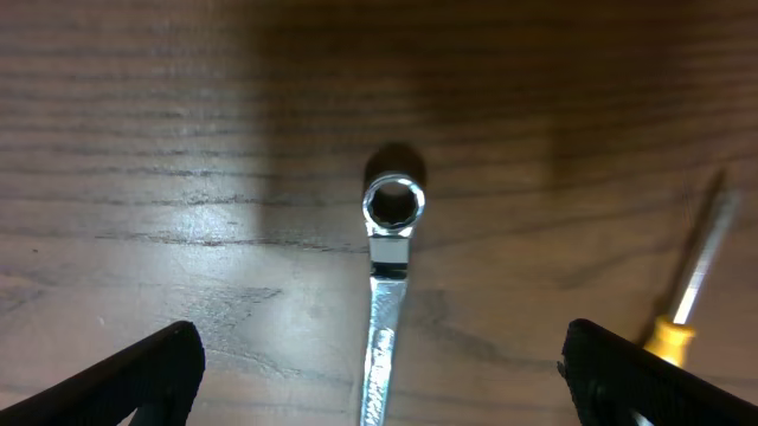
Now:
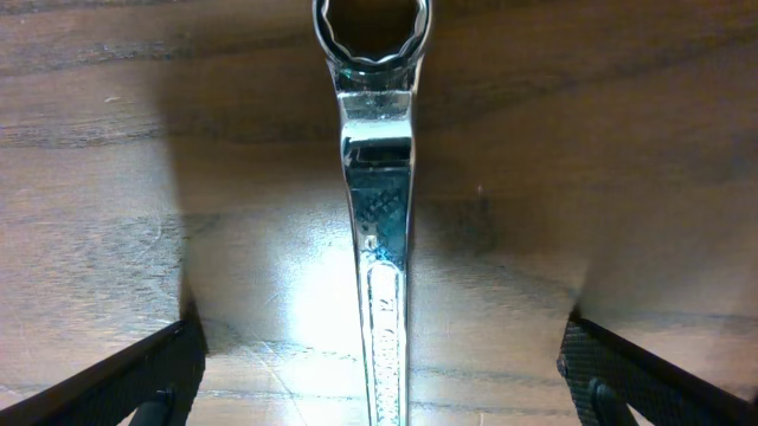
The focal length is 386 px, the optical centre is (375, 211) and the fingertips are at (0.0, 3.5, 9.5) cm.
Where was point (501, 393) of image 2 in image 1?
[446, 410]
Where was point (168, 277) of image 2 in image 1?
[237, 325]
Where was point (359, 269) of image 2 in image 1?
[369, 330]
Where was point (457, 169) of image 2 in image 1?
[428, 273]
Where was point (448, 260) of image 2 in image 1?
[418, 324]
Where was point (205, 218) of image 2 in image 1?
[272, 291]
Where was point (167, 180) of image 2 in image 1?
[254, 267]
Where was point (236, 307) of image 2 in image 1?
[278, 346]
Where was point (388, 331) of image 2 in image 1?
[380, 367]
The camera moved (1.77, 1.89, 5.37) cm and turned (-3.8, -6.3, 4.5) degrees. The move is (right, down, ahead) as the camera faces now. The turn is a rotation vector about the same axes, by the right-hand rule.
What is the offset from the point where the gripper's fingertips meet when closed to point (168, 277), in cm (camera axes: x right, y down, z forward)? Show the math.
Match in image 1: (237, 325)
Lens distortion: small
With the camera's turn undone = (237, 325) rotated by (3.8, 6.3, -4.5) degrees = (293, 303)
Disparity in x = 293 - 168 = 125 px
Pixels from centre = 293 - 375 = -82 px
Depth = (focal length × move right - pixels from centre × move ahead) / disparity = (386 × 1.77 - (-82) × 5.37) / 125 = (683.22 - (-440.34)) / 125 = 1123.56 / 125 = 9.0 cm
Right of the camera = (x - centre x) × depth / focal length = (168 - 375) × 9.0 / 386 = -4.8 cm
Down from the camera = (y - centre y) × depth / focal length = (277 - 211) × 9.0 / 386 = 1.5 cm
Offset = (right, down, depth) - fingertips = (-4.8, 1.5, 9.0) - (0.0, 3.5, 9.5) = (-4.8, -2.0, -0.5) cm
Between the fingers? no
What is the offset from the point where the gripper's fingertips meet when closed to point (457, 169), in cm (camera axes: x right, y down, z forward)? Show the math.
Match in image 1: (428, 273)
Lens distortion: small
With the camera's turn undone = (428, 273) rotated by (3.8, 6.3, -4.5) degrees = (475, 242)
Disparity in y = 242 - 169 = 73 px
Pixels from centre = 242 - 211 = 31 px
Depth = (focal length × move down - pixels from centre × move ahead) / disparity = (386 × 1.89 - 31 × 5.37) / 73 = (729.54 - 166.47) / 73 = 563.07 / 73 = 7.7 cm
Right of the camera = (x - centre x) × depth / focal length = (457 - 375) × 7.7 / 386 = 1.6 cm
Down from the camera = (y - centre y) × depth / focal length = (169 - 211) × 7.7 / 386 = -0.8 cm
Offset = (right, down, depth) - fingertips = (1.6, -0.8, 7.7) - (0.0, 3.5, 9.5) = (1.6, -4.3, -1.8) cm
Between the fingers? no
